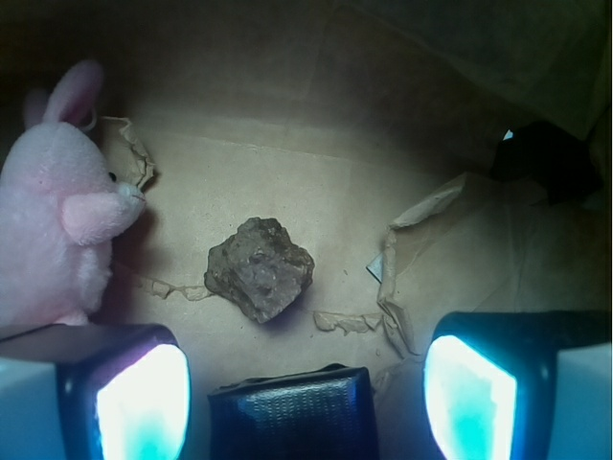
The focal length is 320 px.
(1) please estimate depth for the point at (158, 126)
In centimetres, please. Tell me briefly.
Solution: Along the camera's viewing axis, the point at (158, 126) is 12.9 centimetres out.
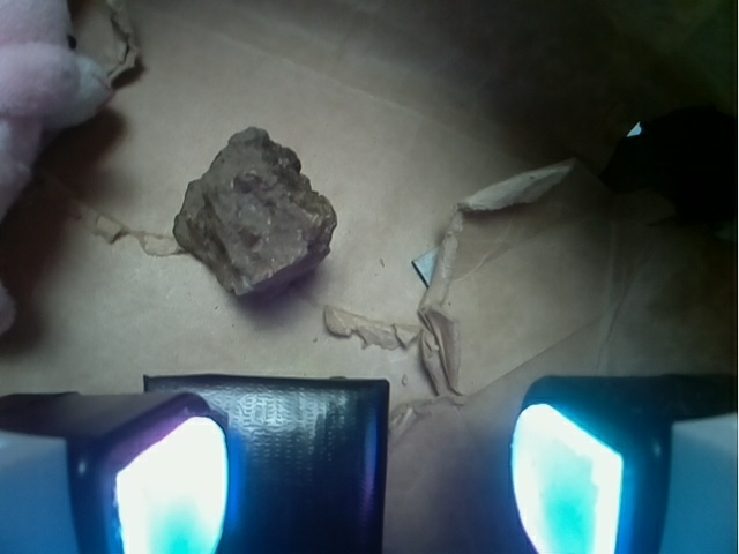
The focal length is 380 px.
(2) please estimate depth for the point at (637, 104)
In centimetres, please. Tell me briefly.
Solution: Along the camera's viewing axis, the point at (637, 104) is 10.0 centimetres out.
